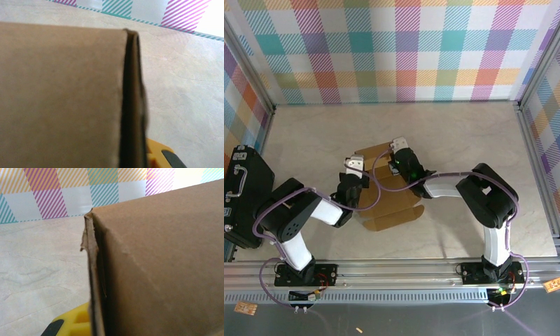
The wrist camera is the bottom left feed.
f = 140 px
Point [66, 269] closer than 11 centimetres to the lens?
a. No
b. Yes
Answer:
a
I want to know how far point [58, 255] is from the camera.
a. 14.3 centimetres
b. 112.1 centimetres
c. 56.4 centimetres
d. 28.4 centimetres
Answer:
d
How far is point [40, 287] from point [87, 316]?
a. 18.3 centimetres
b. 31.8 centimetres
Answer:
a
